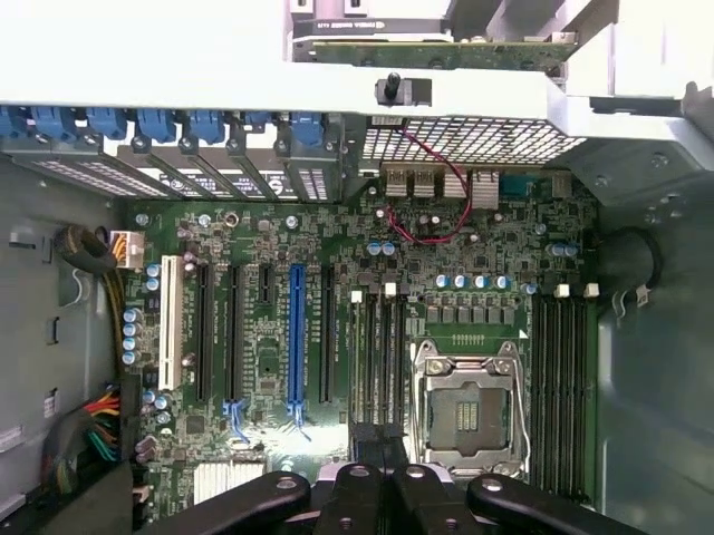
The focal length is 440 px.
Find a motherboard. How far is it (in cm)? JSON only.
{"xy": [286, 326], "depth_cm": 29.8}
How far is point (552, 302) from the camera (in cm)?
30.1
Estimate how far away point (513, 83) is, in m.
0.15
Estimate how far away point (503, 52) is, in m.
0.25
